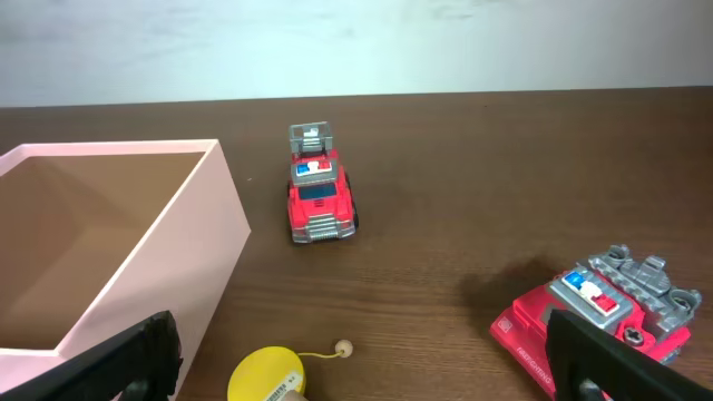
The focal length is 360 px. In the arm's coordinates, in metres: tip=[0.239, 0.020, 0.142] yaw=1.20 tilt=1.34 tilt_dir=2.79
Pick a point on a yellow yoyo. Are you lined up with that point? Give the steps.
Yellow yoyo: pixel (267, 377)
Spot straight below the gripper: below the picture
Error right in the picture ≈ -0.067 m
Error up in the picture ≈ 0.059 m
Picture right, in the arm's axes = (cos(yaw), sin(yaw)) = (cos(1.20), sin(1.20)) = (0.362, 0.932)
Picture up, in the arm's axes = (-sin(yaw), cos(yaw)) = (-0.932, 0.362)
Move = error right × picture right + error up × picture up = -0.067 × (0.362, 0.932) + 0.059 × (-0.932, 0.362) = (-0.079, -0.041) m
Goal = tip + move = (0.239, 0.020) + (-0.079, -0.041) = (0.160, -0.021) m
Length of the move = √((-0.079)² + (-0.041)²) = 0.089 m
Lined up (within 0.02 m)? 0.089 ≥ 0.02, so no
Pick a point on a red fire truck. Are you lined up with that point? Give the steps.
Red fire truck: pixel (320, 199)
Spot straight below the gripper: below the picture
Error right in the picture ≈ -0.039 m
Error up in the picture ≈ 0.195 m
Picture right, in the arm's axes = (cos(yaw), sin(yaw)) = (cos(1.20), sin(1.20)) = (0.362, 0.932)
Picture up, in the arm's axes = (-sin(yaw), cos(yaw)) = (-0.932, 0.362)
Move = error right × picture right + error up × picture up = -0.039 × (0.362, 0.932) + 0.195 × (-0.932, 0.362) = (-0.196, 0.034) m
Goal = tip + move = (0.239, 0.020) + (-0.196, 0.034) = (0.043, 0.054) m
Length of the move = √((-0.196)² + 0.034²) = 0.199 m
Lined up (within 0.02 m)? 0.199 ≥ 0.02, so no
